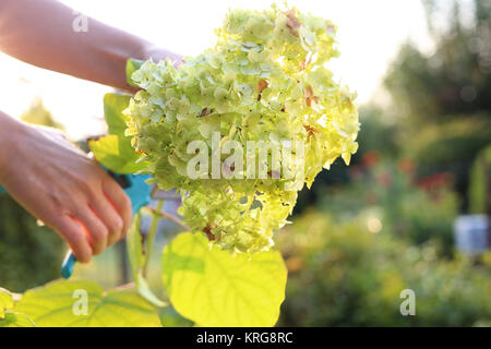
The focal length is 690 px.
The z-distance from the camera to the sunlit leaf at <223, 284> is 66.9 centimeters.
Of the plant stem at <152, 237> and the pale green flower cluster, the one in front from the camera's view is the pale green flower cluster.
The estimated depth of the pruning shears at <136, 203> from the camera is 67.2 centimeters.
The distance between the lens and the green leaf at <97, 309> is 68.6 centimeters.
